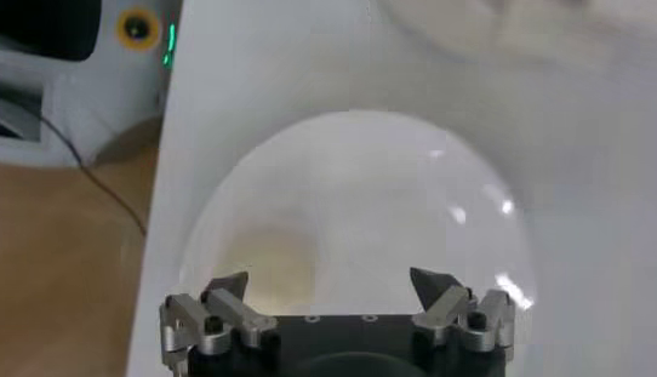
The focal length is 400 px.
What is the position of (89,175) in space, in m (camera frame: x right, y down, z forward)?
(-0.618, -0.034, 1.001)

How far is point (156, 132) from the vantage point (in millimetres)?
948

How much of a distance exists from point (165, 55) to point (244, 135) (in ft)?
1.957

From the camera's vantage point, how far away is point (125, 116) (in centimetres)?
82.0

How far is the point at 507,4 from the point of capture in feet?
0.794

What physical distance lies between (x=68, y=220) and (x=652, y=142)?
1.162 m

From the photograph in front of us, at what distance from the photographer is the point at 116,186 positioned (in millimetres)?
1013

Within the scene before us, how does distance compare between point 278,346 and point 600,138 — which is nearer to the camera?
point 278,346

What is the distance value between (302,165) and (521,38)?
180 millimetres

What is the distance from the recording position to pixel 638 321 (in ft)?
1.383

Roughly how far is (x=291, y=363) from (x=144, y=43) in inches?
32.60

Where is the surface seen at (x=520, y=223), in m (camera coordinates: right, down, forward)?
(0.174, 0.032, 0.368)

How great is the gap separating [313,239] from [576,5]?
0.245 m

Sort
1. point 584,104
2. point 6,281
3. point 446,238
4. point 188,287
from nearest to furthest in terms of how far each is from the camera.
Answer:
point 188,287 < point 446,238 < point 584,104 < point 6,281

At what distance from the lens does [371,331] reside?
0.156 m

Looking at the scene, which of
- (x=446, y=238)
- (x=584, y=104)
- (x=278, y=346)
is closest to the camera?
(x=278, y=346)

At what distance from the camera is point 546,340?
1.308 ft

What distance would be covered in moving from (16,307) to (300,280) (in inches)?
39.93

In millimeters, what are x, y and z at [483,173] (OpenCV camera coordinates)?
(138, -13, 362)

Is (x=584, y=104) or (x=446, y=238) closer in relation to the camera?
(x=446, y=238)

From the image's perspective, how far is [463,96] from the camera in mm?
383

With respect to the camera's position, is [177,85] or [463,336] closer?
[463,336]

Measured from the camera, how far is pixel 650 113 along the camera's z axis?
0.426 meters
